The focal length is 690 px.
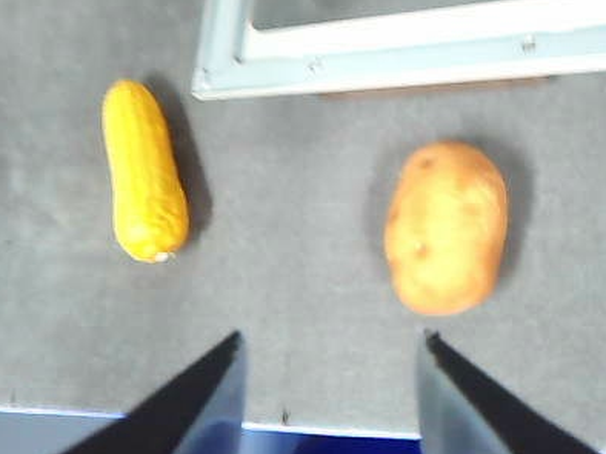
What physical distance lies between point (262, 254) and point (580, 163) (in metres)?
0.20

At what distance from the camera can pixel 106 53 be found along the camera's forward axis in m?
0.53

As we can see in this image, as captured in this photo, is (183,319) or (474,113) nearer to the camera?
(474,113)

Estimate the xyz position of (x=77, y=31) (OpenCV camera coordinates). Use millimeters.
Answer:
(-173, -151, 544)

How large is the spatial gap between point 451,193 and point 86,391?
0.966ft

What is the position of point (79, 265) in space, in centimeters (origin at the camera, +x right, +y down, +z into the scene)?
(-15.9, 2.7, 50.7)

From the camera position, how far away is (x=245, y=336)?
0.44m

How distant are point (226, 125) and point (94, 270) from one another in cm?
14.1

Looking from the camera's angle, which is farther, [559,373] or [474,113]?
[474,113]

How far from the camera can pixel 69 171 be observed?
1.724ft

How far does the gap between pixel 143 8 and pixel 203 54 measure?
109 millimetres

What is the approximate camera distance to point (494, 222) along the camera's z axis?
0.34m

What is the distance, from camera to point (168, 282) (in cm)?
47.2

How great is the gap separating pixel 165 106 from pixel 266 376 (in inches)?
8.04

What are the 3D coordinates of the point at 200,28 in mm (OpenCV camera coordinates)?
(-72, -141, 494)

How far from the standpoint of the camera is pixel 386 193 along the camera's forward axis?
41.3 centimetres

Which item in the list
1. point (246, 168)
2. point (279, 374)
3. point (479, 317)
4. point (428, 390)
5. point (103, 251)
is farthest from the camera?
point (103, 251)

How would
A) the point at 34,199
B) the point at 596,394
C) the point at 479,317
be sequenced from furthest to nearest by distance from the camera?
the point at 34,199 → the point at 479,317 → the point at 596,394

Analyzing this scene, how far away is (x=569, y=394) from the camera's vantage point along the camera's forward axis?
0.35 metres

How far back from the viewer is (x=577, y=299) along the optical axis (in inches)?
13.99

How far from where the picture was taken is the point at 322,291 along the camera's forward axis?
0.42 metres

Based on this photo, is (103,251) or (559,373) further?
(103,251)

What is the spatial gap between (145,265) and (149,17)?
0.18 meters
